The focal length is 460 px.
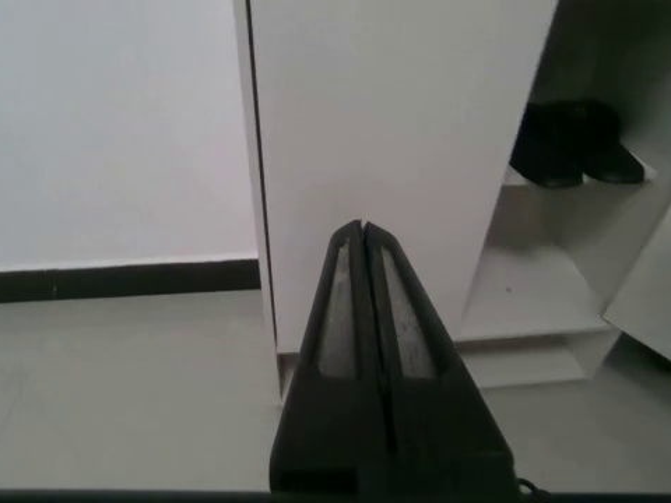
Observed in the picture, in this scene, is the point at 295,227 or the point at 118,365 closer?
the point at 295,227

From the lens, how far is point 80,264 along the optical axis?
75.9cm

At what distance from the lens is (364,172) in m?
0.42

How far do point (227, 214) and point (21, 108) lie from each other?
30.7 centimetres

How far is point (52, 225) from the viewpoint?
71.0 cm

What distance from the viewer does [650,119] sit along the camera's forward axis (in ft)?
1.81

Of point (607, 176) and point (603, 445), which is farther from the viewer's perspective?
point (603, 445)

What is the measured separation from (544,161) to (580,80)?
20.5 centimetres

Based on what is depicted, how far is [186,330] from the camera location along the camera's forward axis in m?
0.76

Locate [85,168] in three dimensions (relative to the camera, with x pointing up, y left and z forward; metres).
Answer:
(0.121, 0.363, 0.658)

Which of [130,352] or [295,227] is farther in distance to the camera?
[130,352]

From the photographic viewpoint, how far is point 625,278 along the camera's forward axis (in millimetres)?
593

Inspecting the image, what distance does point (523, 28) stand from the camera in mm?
357

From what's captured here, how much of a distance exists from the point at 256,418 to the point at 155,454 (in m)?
0.14

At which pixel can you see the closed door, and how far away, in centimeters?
(399, 126), 39.3 centimeters

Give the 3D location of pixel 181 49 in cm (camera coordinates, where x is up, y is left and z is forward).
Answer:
(25.4, 19.5, 57.5)

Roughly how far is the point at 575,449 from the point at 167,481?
0.56m

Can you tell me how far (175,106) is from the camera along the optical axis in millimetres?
619
